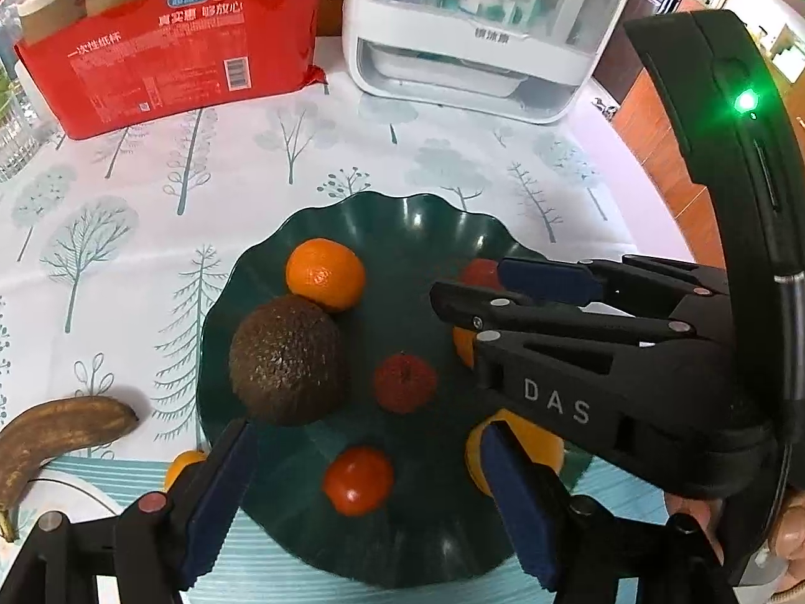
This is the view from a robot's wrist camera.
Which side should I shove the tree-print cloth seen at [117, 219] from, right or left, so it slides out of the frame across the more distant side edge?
left

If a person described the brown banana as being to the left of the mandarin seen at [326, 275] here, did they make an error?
no

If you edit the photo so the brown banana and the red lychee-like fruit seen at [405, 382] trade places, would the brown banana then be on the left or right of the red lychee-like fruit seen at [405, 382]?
right

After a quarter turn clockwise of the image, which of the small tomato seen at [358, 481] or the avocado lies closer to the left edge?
the small tomato

